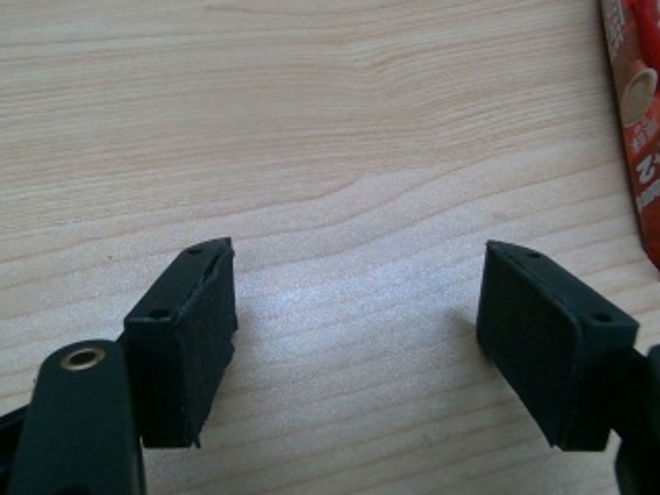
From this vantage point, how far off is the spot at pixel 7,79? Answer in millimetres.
150
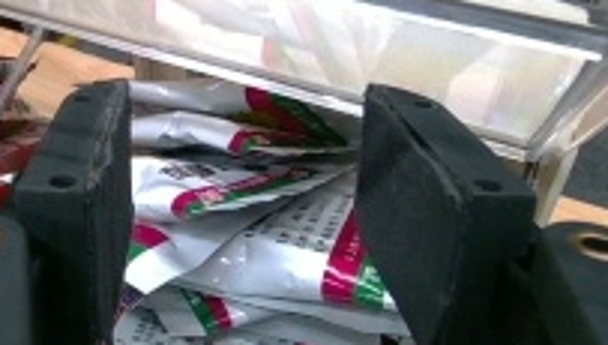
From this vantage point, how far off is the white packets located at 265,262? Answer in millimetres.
154
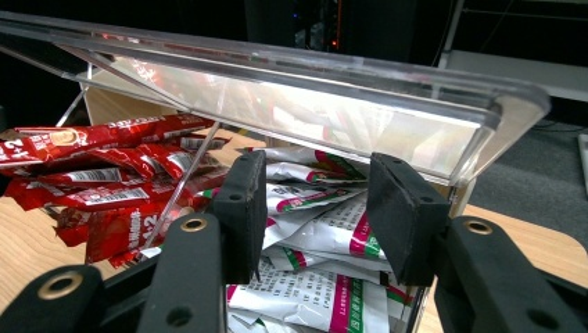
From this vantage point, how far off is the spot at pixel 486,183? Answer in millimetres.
1352
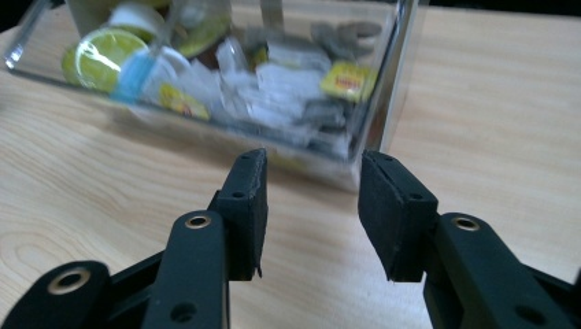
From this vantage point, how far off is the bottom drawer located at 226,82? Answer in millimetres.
180
